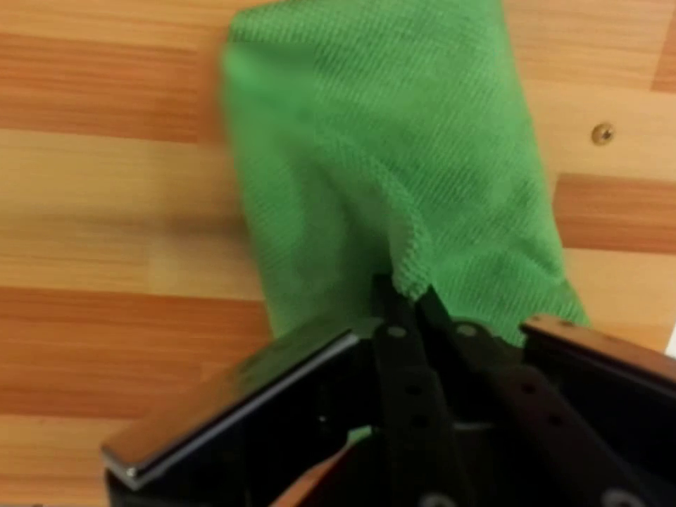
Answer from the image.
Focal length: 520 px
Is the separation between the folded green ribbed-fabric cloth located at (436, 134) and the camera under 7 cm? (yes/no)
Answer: No
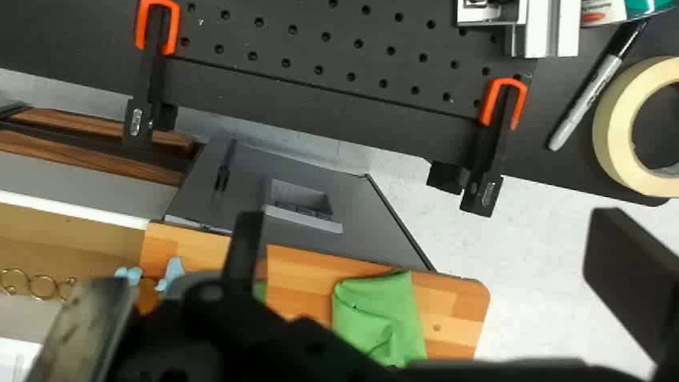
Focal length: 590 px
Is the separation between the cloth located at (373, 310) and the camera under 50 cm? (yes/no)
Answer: No
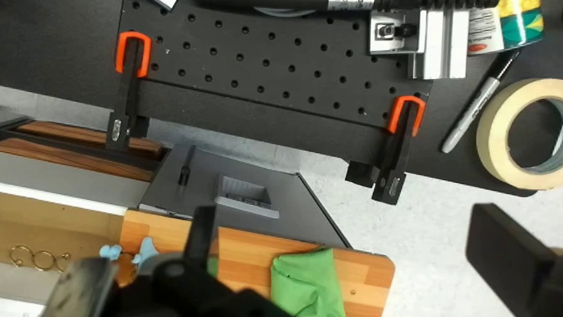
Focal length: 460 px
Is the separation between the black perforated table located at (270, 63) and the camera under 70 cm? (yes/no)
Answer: Yes
